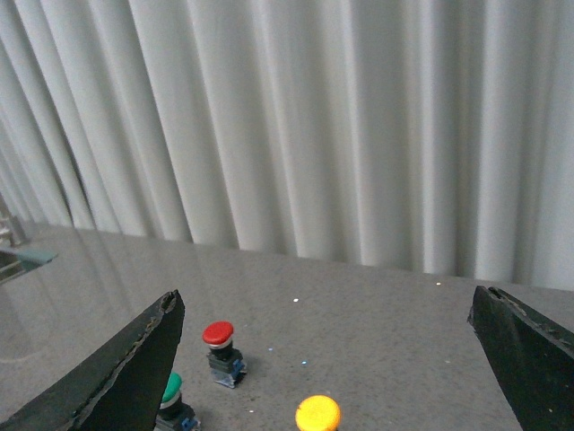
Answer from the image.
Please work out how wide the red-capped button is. 1.4 inches.
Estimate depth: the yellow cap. 12.0 inches.
